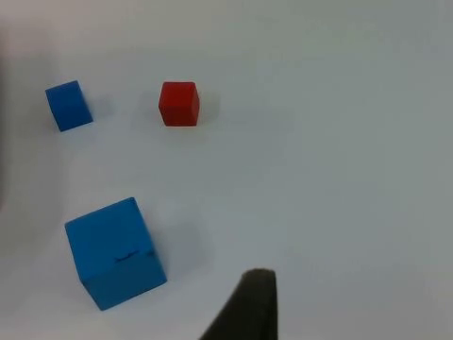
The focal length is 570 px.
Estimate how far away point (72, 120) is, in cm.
51.7
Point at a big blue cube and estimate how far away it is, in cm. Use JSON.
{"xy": [114, 253], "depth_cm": 38.4}
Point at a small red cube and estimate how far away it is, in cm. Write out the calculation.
Location: (177, 103)
Edges: (179, 81), (179, 126)
Span in the image = 126 - 81 = 45 px
Real span: about 4.0 cm
Distance = focal length * real span / span in the image = 570 * 4.0 / 45 = 50.7 cm
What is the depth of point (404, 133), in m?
0.51
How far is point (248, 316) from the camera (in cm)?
9.4
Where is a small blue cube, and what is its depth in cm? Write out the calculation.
Location: (70, 105)
Edges: (61, 84), (76, 128)
Span in the image = sqrt((76 - 61)^2 + (128 - 84)^2) = 46 px
Real span: about 4.1 cm
Distance = focal length * real span / span in the image = 570 * 4.1 / 46 = 50.8 cm
